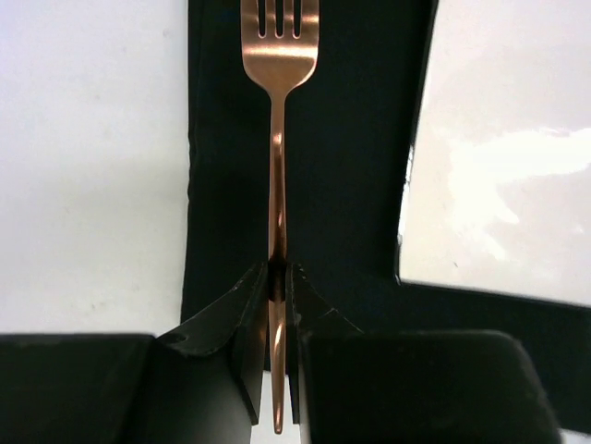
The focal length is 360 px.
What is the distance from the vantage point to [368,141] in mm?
204

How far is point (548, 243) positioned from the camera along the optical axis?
0.620 feet

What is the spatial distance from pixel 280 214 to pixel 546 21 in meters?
0.16

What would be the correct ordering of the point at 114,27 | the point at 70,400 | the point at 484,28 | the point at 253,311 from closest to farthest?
the point at 70,400, the point at 253,311, the point at 484,28, the point at 114,27

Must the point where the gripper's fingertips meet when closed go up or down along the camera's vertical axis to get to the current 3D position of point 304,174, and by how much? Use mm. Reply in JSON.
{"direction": "up", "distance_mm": 47}

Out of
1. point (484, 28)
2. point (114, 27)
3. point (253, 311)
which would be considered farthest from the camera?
point (114, 27)

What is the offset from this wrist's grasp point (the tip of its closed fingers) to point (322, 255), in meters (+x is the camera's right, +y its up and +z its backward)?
(0.021, -0.001, -0.070)

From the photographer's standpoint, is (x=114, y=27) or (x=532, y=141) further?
(x=114, y=27)

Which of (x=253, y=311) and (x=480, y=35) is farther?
(x=480, y=35)

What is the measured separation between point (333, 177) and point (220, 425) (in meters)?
0.16

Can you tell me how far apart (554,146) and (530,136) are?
1.3cm

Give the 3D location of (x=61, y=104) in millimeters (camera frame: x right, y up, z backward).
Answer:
(-155, 80, -234)

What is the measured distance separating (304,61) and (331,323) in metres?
0.09

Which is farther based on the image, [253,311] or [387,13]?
[387,13]

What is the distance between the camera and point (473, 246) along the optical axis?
0.632 feet

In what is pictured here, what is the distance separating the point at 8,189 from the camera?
0.25m

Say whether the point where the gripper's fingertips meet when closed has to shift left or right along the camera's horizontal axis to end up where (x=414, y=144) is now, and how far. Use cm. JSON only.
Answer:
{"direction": "right", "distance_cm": 6.6}

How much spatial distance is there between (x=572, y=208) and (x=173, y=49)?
0.787ft

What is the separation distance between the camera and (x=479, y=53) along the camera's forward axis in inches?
6.93

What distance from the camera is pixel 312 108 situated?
0.20m

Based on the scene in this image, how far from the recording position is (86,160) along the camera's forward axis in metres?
0.24

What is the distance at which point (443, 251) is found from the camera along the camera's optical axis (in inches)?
7.62

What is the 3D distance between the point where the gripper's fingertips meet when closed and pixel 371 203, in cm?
8.3

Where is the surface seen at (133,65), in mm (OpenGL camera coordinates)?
(-102, 100, -221)

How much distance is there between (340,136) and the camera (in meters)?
0.20

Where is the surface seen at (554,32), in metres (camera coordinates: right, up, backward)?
(0.122, 0.092, -0.170)

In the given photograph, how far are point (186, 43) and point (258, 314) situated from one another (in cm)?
18.5
